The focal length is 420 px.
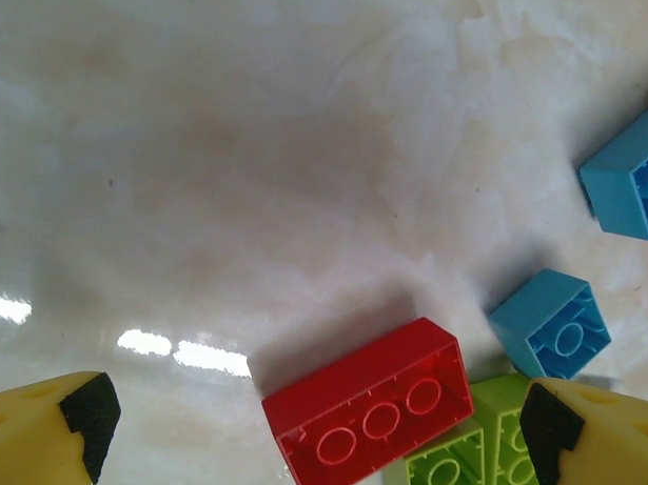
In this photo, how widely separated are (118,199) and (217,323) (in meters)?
0.05

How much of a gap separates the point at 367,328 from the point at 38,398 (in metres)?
0.10

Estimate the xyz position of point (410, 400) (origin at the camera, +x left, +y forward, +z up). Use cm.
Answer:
(-2.8, 13.6, -5.2)

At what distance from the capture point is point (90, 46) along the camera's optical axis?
0.10 m

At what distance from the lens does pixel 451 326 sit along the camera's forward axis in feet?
0.52

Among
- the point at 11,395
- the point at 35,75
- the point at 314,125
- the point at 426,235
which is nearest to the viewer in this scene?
the point at 11,395

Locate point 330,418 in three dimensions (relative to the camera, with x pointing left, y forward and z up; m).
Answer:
(-0.002, 0.129, -0.055)

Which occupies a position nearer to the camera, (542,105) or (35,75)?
(35,75)

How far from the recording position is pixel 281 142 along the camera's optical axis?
12.2 centimetres

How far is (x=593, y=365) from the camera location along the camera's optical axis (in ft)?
0.64

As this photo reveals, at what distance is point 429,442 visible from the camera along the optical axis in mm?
142

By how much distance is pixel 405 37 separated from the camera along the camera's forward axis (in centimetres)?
12.8

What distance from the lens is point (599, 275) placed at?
0.18 m

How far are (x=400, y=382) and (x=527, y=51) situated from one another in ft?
0.40

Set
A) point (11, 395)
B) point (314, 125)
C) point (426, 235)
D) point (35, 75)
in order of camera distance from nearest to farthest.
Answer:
point (11, 395) → point (35, 75) → point (314, 125) → point (426, 235)

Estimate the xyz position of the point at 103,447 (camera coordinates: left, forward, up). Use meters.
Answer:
(0.048, 0.088, -0.045)

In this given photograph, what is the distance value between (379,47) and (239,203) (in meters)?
0.06

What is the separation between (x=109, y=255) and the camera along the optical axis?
0.368 ft

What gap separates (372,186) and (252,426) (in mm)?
90

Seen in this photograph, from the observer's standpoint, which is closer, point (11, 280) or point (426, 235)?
point (11, 280)

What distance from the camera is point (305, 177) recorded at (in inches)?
4.99

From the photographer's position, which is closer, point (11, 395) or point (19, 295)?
point (11, 395)

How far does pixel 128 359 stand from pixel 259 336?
40mm
